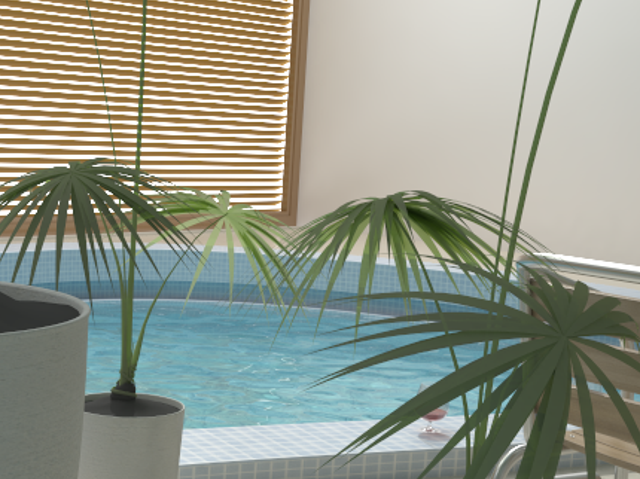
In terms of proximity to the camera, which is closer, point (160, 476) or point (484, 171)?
point (160, 476)

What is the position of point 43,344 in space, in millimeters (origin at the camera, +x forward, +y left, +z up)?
(1723, 365, -138)

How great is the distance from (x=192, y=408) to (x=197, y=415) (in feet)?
0.45

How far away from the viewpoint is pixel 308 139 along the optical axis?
11920 millimetres

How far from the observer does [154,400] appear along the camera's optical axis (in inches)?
112

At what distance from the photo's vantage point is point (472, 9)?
35.6 ft

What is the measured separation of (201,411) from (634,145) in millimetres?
5622

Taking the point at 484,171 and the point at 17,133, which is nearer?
the point at 17,133

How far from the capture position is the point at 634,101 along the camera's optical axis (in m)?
10.0

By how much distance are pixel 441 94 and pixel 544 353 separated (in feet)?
32.0

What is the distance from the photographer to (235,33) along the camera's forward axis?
11.6 metres

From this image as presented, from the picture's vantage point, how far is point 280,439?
3.55 meters

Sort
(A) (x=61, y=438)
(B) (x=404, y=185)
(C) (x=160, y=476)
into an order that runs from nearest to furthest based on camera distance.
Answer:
(A) (x=61, y=438) → (C) (x=160, y=476) → (B) (x=404, y=185)

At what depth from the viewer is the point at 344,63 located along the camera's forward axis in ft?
38.2

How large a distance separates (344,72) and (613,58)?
2501 millimetres

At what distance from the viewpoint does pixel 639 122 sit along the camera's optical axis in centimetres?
1000

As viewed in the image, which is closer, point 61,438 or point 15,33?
point 61,438

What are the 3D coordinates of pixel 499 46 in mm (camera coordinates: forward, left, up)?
(10710, -1407, 1506)

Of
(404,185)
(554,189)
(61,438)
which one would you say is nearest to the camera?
(61,438)

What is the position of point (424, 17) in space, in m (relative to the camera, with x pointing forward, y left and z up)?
(11.13, -0.85, 1.81)

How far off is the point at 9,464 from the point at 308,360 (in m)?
5.01

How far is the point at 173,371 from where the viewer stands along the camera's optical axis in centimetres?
617

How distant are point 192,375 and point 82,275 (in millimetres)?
2355
